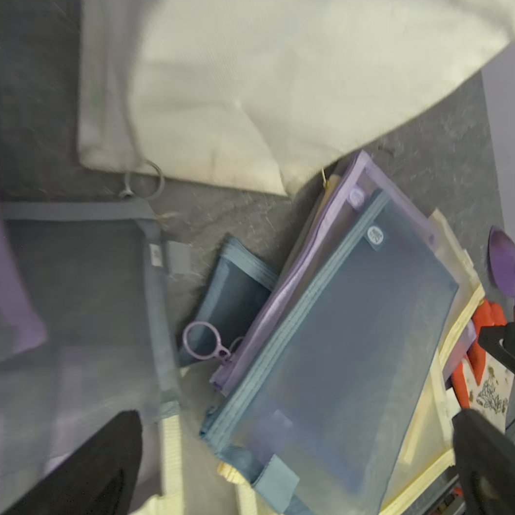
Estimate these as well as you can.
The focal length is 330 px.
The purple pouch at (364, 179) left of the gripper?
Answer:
no
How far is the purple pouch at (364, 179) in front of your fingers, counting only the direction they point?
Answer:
~0.226 meters
